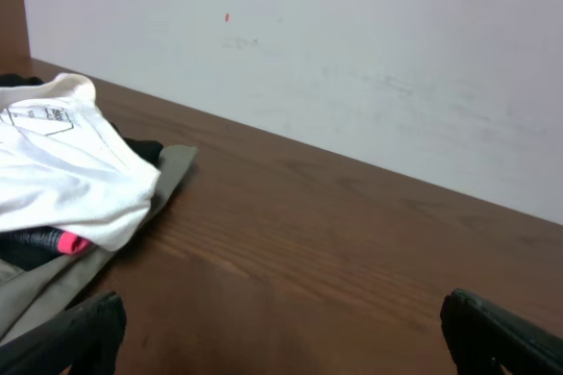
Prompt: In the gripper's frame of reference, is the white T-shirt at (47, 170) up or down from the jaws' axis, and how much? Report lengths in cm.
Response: You'd move 2.1 centimetres down.

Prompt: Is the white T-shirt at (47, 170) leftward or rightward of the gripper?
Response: Should be left.

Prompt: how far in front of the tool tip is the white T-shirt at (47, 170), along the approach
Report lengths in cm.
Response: That'd be 14.8 centimetres.

